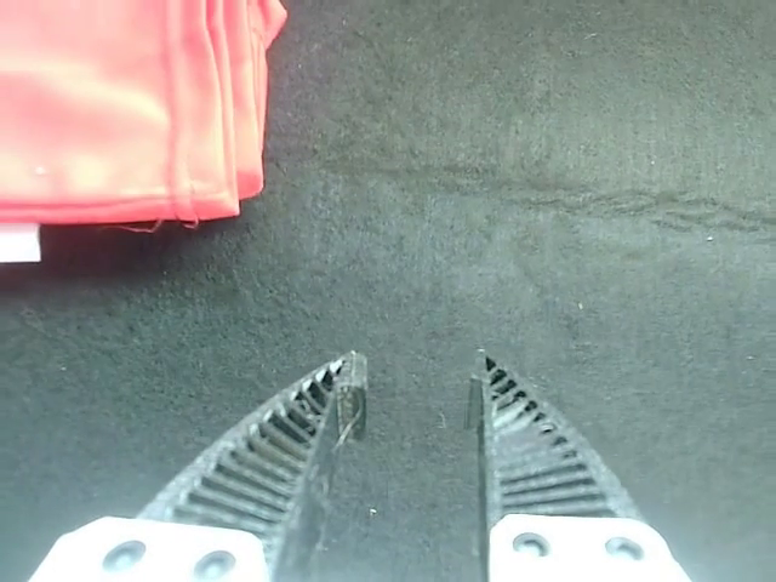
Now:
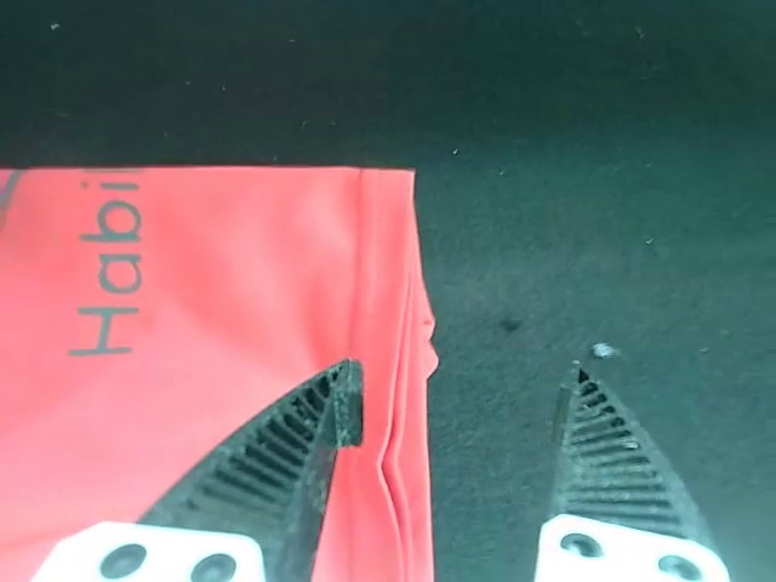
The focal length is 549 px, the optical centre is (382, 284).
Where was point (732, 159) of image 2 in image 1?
out of view
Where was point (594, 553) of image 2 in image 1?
on the gripper
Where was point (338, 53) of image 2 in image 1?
out of view
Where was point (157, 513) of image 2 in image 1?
on the gripper
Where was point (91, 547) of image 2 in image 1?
on the gripper
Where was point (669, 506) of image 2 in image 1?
on the gripper
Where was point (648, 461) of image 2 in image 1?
on the gripper
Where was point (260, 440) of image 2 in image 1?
on the gripper
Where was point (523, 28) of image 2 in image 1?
out of view
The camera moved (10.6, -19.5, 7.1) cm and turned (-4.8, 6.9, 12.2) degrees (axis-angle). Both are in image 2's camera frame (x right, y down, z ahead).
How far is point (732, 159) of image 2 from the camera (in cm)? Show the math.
Match in image 1: out of view, so can't triangulate
Depth ≈ 27.1 cm
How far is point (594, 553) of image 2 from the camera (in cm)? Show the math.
Match in image 1: it moves with the camera, so can't triangulate
Depth ≈ 7.5 cm
